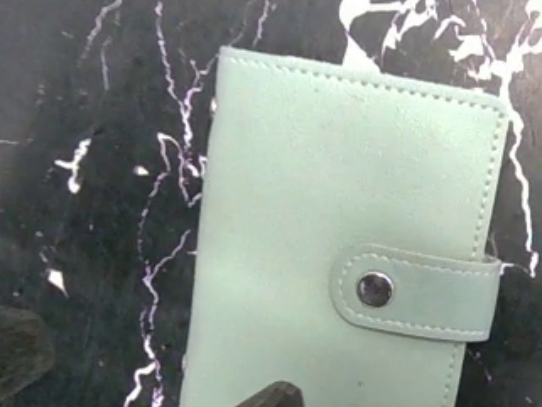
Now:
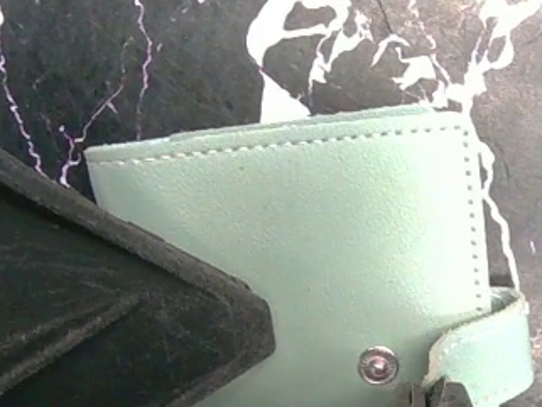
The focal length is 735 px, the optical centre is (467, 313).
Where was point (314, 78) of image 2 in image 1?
[387, 44]
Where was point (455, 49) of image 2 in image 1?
[502, 33]
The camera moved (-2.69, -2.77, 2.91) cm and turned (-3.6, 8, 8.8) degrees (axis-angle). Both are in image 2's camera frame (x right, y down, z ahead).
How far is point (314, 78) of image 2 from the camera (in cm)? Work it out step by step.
Match in image 1: (387, 44)
Lens distortion: small
With the camera's turn undone = (387, 44) rotated by (3.6, -8, -8.8) degrees = (231, 6)
Parallax in x = 231 - 314 = -83 px
Pixels from centre = 231 - 467 = -236 px
Depth = (focal length * move right - pixels from centre * move ahead) / parallax = (735 * (-2.69) - (-236) * 2.91) / (-83) = (-1977.15 - (-686.76)) / (-83) = -1290.39 / (-83) = 15.5 cm
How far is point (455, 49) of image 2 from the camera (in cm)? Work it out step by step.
Match in image 1: (502, 33)
Lens distortion: small
With the camera's turn undone = (502, 33) rotated by (3.6, -8, -8.8) degrees = (351, -18)
Parallax in x = 351 - 455 = -104 px
Pixels from centre = 351 - 467 = -116 px
Depth = (focal length * move right - pixels from centre * move ahead) / parallax = (735 * (-2.69) - (-116) * 2.91) / (-104) = (-1977.15 - (-337.56)) / (-104) = -1639.59 / (-104) = 15.8 cm
